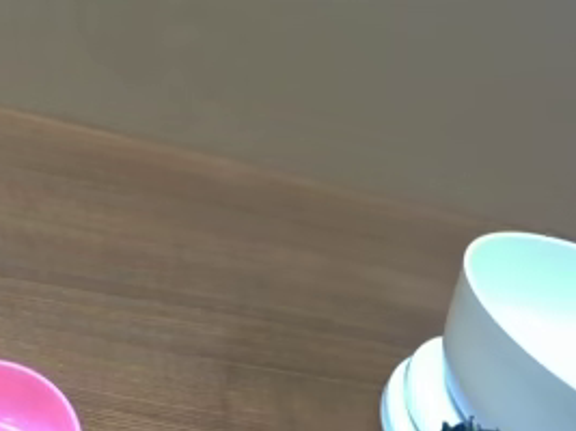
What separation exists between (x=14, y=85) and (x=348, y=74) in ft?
0.945

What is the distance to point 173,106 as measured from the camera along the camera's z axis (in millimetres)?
609

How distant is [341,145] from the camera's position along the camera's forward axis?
654 mm

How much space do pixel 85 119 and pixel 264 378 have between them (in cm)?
31.6

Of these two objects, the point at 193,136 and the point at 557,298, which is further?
the point at 193,136

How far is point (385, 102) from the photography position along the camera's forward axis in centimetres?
64.0

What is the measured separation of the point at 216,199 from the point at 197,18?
15.2 cm

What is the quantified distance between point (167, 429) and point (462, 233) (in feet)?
1.325

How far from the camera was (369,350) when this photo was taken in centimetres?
45.7

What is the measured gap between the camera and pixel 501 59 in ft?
2.093

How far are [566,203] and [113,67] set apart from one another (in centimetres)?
44.0

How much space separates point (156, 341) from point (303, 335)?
10.0cm

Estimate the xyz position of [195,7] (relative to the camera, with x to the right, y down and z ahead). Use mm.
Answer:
(-76, -171, 571)

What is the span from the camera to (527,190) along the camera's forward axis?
2.322ft

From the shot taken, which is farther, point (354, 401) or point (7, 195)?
point (7, 195)

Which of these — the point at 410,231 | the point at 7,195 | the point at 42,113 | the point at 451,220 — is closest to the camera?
the point at 7,195

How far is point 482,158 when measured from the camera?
68.3cm

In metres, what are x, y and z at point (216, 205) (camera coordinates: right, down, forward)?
(-0.057, -0.008, 0.554)

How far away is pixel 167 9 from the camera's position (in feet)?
1.862

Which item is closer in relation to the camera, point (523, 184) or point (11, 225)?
point (11, 225)

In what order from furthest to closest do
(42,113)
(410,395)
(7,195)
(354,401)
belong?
1. (42,113)
2. (7,195)
3. (354,401)
4. (410,395)

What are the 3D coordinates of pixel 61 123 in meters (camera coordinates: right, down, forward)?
(-0.195, -0.080, 0.582)

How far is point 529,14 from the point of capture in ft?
2.043
